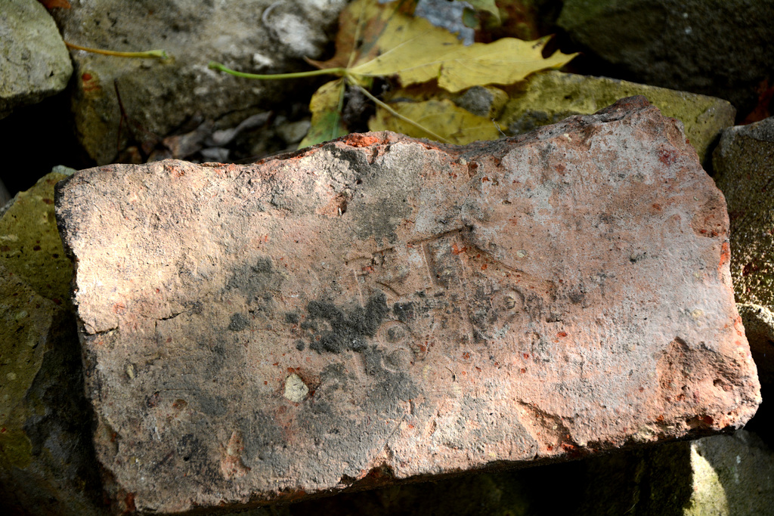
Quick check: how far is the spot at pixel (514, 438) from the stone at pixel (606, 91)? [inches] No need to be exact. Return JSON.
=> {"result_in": 6}
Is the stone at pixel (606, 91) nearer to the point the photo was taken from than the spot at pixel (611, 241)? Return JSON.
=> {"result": false}
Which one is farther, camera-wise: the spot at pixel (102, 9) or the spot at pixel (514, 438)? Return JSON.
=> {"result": "spot at pixel (102, 9)"}
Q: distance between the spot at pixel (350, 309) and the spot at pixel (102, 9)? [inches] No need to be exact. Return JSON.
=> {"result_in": 7}
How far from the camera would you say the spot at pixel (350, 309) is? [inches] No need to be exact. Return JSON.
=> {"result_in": 10}
